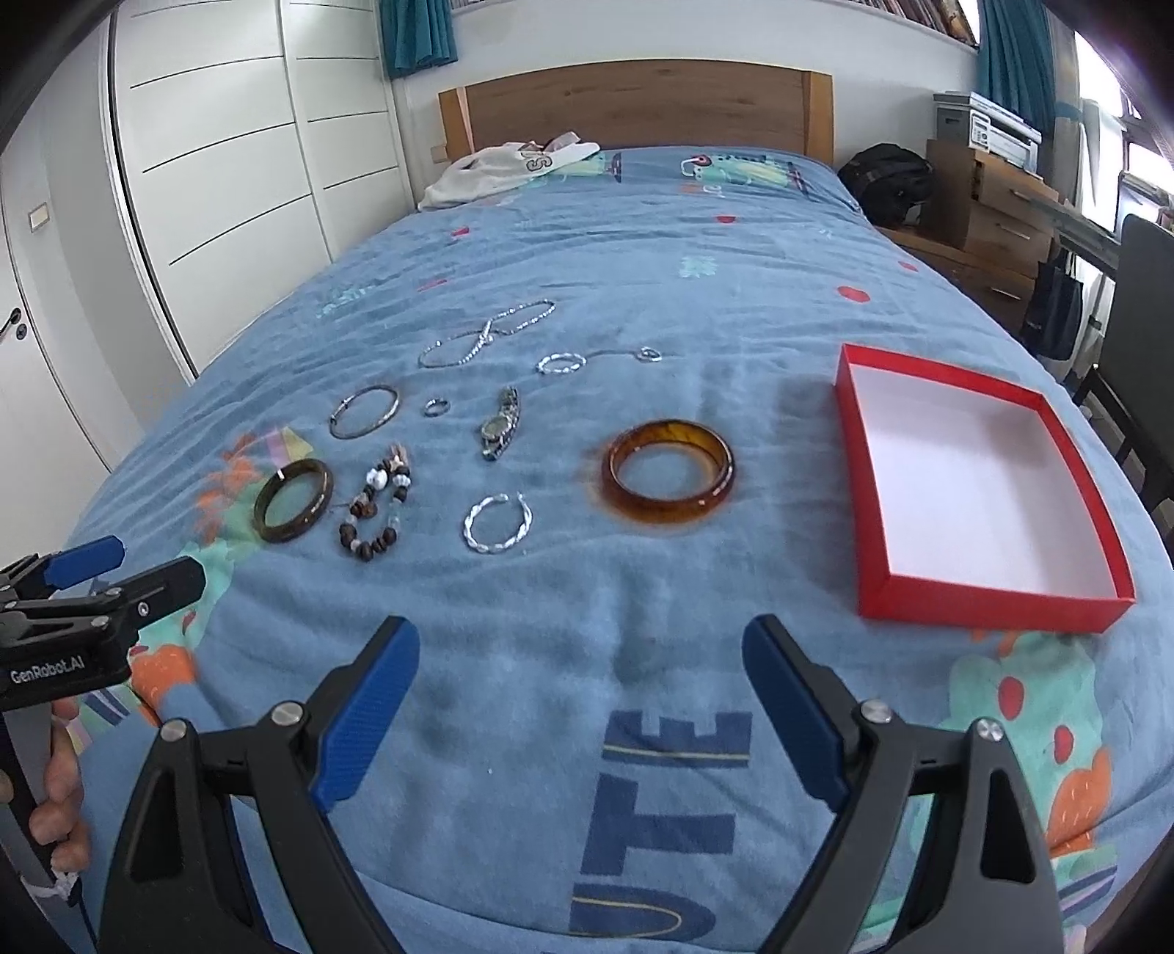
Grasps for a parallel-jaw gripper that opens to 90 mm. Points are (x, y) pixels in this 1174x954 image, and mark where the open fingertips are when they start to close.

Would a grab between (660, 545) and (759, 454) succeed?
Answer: No

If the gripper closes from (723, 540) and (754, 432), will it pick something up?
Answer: No

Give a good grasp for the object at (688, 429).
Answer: [[596, 452], [744, 461]]

